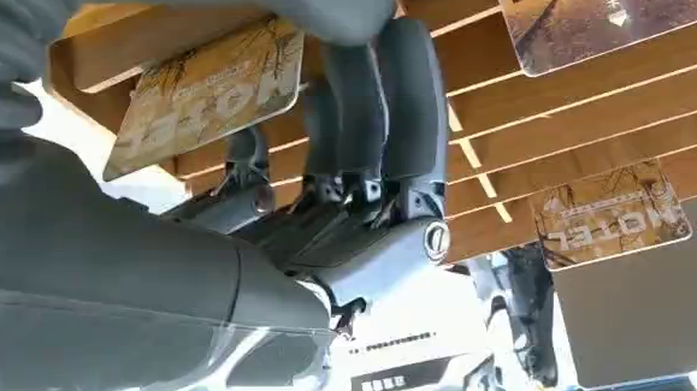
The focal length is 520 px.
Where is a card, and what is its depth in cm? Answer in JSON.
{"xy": [610, 215], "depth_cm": 20.8}
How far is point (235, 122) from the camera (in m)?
0.118
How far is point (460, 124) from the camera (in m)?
0.190
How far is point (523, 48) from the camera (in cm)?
14.2
